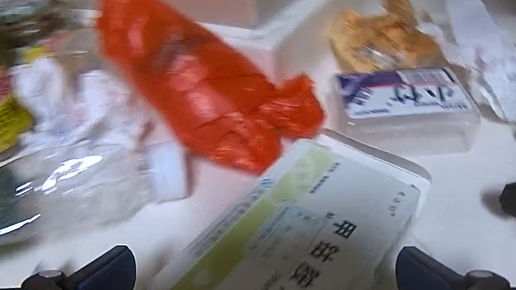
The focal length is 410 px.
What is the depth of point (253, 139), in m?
0.217
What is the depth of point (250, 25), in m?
0.248
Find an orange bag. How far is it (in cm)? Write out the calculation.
Pixel: (217, 103)
Edges: (171, 128), (222, 41)
Apparent span = √((222 - 171)² + (128 - 41)²) = 101 px
Real span ≈ 5.7 cm
Distance from the camera = focal length × real span / apparent span = 410 × 5.7 / 101 = 23.1 cm
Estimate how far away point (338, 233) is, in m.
0.150
